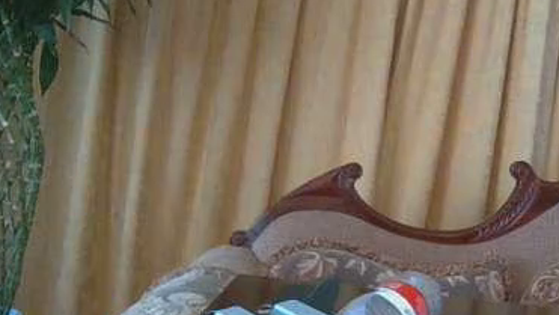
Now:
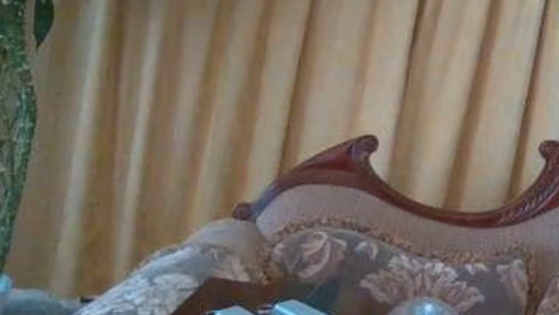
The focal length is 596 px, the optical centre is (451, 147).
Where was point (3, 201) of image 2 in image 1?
[14, 237]
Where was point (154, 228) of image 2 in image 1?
[150, 261]
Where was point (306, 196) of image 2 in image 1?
[297, 221]
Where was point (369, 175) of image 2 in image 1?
[355, 200]
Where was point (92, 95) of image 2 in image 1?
[89, 136]
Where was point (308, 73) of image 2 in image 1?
[293, 108]
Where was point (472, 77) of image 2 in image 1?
[446, 106]
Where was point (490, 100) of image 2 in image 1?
[464, 126]
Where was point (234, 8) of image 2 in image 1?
[222, 50]
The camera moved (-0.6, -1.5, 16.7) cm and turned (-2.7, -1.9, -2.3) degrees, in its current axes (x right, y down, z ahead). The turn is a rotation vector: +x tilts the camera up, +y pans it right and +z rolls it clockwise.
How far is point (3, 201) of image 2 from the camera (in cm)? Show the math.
Same point in image 1: (14, 237)
Lens distortion: small
Without the rotation = (14, 237) rotated by (2.7, 1.9, 2.3) degrees = (43, 190)
Disparity in x = 43 - 3 = 40 px
Pixels from centre = 43 - 451 = -408 px
Depth = (focal length · move right - pixels from centre · move ahead) / disparity = (596 · (-0.6) - (-408) · 16.7) / 40 = (-357.6 - (-6813.6)) / 40 = 6456 / 40 = 161.4 cm
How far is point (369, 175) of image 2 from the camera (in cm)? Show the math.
Same point in image 1: (355, 200)
Lens distortion: small
Without the rotation = (355, 200) rotated by (2.7, 1.9, 2.3) degrees = (374, 168)
Disparity in y = 168 - 175 = -7 px, too small to triangulate
Depth ≈ 174.9 cm
